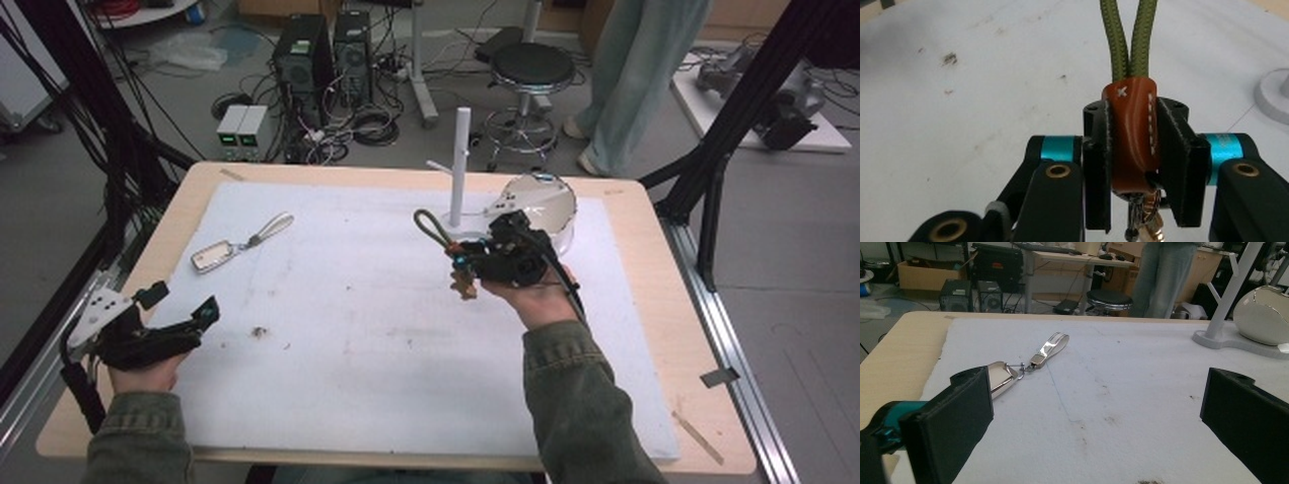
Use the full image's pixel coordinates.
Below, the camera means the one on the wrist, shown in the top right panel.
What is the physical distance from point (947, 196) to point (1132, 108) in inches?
9.62

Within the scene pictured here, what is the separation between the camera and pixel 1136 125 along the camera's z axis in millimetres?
98

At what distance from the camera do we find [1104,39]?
1.167ft

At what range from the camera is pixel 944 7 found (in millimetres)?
450

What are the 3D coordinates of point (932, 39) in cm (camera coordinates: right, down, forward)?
(-19.2, -11.2, 41.4)

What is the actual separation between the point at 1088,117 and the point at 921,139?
0.282 metres

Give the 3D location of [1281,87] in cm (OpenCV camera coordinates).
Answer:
(19.7, -3.3, 25.9)

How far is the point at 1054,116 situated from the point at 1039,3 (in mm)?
195

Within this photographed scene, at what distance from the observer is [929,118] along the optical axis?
1.116ft

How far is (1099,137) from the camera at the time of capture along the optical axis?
0.082m

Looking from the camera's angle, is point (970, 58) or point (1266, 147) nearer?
point (1266, 147)

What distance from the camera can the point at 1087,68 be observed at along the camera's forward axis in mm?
337

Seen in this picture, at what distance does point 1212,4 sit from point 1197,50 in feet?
0.274

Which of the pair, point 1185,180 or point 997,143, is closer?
point 1185,180

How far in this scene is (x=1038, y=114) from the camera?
0.315m

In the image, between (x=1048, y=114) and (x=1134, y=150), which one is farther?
(x=1048, y=114)

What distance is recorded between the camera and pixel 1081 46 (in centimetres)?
35.6

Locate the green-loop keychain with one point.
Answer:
(1130,53)
